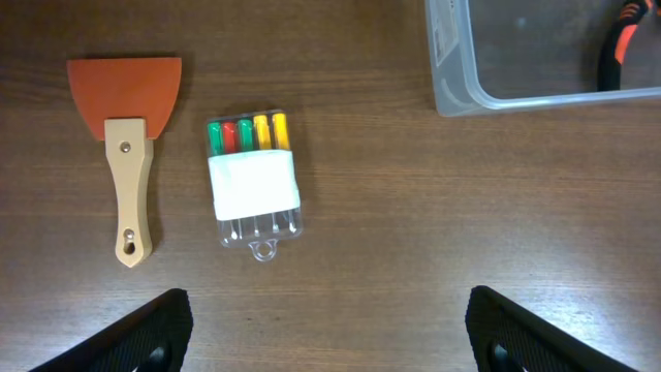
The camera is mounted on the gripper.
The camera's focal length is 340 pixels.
Input: Taking image rows numbered from the top, is the row of the matt orange blade minus the row of the wooden handle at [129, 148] positive or negative?
Output: Negative.
Input: If this photo were rotated 180 degrees, which would then sit nearer the top edge, the matt orange blade or the wooden handle?
Output: The wooden handle.
Input: Would turning the camera left reduce the error in centring the wooden handle?
Output: Yes.
Input: To move the matt orange blade to the centre of the picture, should it be slid left or right?
Output: Right.
Input: If the camera had to face away from the matt orange blade, which way would it rotate, left or right?
Output: Right.
